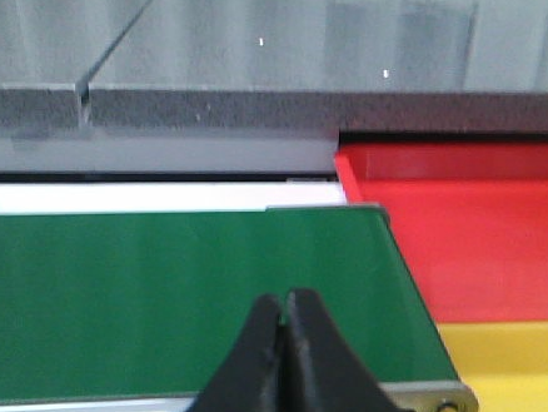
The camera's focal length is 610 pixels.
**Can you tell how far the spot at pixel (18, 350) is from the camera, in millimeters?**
276

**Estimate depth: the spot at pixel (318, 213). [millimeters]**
384

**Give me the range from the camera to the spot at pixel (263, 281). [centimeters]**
32.4

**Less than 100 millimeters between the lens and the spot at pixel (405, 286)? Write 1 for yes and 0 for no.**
0

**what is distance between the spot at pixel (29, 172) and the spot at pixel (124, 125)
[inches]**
4.1

